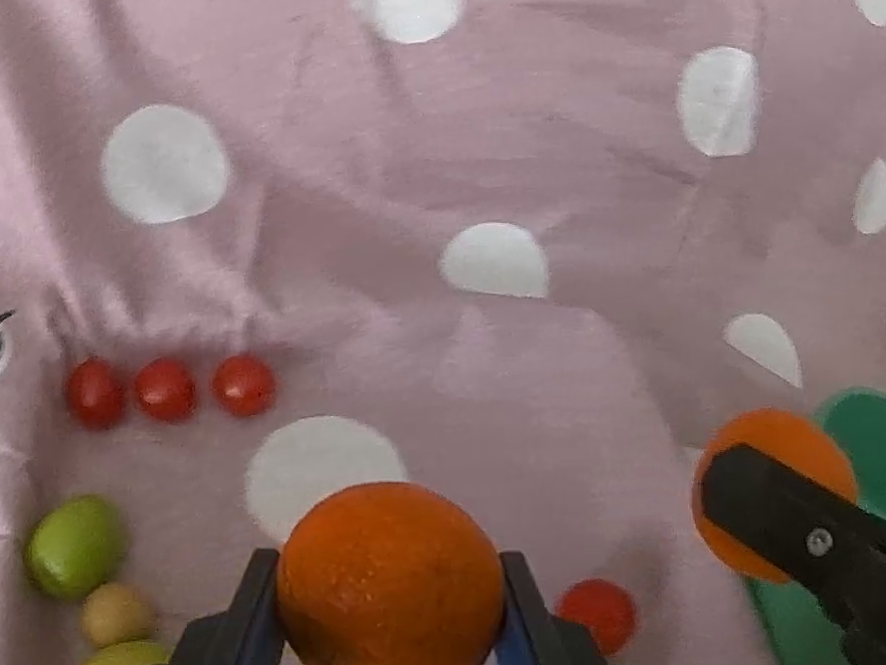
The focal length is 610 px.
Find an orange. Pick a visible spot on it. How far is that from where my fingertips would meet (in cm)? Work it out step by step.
Where the fingertips would meet: at (394, 573), depth ≈ 13.1 cm
Orange: at (391, 579), depth ≈ 9.1 cm
Ahead = object depth − fingertip depth = 9.1 − 13.1 = -4.0 cm
Right of the fingertips ≈ 0.0 cm
Down from the fingertips ≈ -1.0 cm
Total distance = √(ahead² + right² + down²) = √((-4.0)² + 0.0² + (-1.0)²) = 4.1 cm
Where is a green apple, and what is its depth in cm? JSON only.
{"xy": [76, 548], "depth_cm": 19.0}
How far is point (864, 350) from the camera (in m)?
0.365
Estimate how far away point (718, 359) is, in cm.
34.2
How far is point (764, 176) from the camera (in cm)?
32.6
